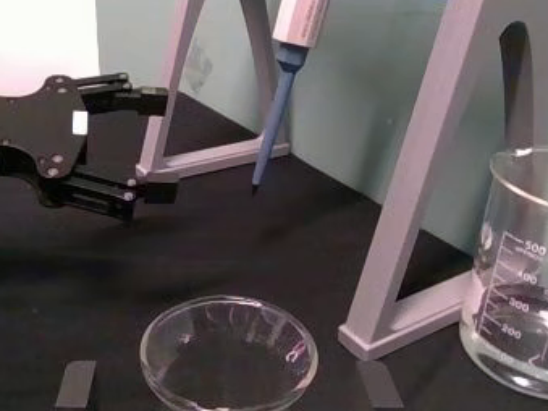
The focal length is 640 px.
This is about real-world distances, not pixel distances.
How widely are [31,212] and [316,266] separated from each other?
0.781ft

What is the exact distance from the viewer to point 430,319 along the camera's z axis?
411 millimetres

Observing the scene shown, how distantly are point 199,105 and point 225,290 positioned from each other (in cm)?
40.4

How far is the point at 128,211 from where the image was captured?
1.111 ft

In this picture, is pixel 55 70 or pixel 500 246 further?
pixel 55 70

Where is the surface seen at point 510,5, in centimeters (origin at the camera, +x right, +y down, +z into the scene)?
(11.9, -10.2, 33.5)

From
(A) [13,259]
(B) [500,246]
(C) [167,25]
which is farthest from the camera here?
(C) [167,25]

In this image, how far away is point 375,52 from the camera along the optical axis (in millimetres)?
548

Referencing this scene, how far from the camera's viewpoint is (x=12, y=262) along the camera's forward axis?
44.5cm

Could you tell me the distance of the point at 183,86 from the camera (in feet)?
2.74

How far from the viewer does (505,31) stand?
14.27 inches

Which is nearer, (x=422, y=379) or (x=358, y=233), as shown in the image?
(x=422, y=379)

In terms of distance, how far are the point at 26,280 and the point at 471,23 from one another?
12.68 inches

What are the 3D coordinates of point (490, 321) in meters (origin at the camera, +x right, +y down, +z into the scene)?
(0.120, 0.064, 0.374)

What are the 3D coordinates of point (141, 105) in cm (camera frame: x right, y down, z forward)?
(-8.5, -6.3, 39.8)

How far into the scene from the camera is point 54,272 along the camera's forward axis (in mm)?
440

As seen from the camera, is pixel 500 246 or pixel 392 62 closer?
pixel 500 246

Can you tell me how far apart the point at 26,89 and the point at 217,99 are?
1.446 feet

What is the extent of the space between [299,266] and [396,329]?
4.03 inches

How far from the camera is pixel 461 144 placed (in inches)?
19.53

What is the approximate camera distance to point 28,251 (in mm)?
460

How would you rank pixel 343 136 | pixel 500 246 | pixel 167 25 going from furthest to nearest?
pixel 167 25 → pixel 343 136 → pixel 500 246

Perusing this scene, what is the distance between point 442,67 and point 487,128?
0.15m
